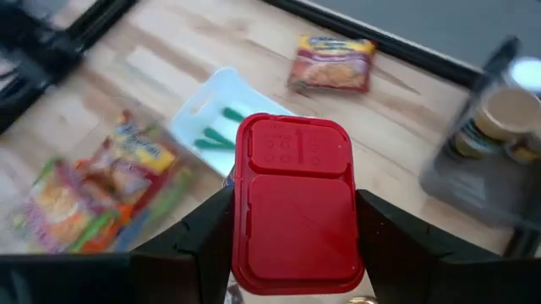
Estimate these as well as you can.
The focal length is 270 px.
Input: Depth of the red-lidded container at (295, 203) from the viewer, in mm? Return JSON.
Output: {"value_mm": 96}
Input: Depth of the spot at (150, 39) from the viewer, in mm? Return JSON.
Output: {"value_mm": 604}
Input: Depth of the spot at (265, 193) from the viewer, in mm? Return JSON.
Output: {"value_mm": 95}
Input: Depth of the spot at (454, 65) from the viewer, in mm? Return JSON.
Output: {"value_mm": 450}
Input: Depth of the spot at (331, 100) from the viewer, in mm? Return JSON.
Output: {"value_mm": 480}
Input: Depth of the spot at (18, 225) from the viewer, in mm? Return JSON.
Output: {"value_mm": 356}
